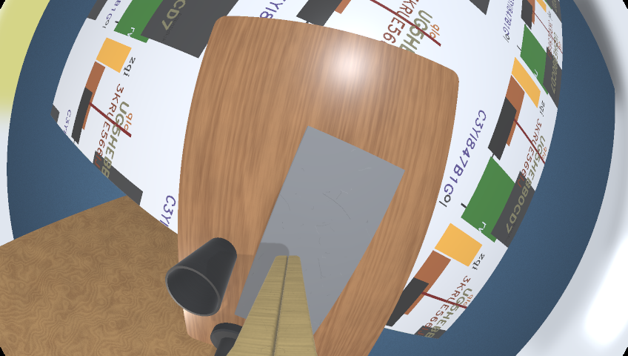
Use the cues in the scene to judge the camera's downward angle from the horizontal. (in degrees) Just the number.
81
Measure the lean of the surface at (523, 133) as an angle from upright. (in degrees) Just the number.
90
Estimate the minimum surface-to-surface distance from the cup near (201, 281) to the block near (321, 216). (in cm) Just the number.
4
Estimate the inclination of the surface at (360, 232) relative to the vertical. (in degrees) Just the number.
90
